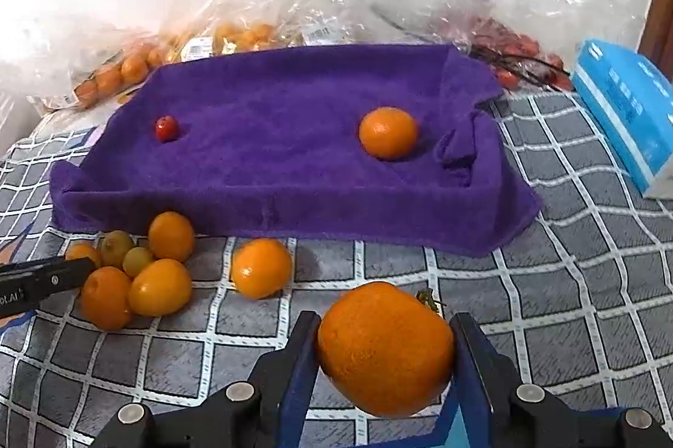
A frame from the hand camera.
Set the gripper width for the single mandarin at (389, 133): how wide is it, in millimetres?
44 mm.

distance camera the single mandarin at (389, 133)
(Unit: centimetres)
25.3 cm.

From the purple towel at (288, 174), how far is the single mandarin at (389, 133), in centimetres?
7.9 cm.

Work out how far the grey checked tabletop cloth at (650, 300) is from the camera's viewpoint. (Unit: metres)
0.186 m.

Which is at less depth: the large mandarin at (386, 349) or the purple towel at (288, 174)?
The large mandarin.

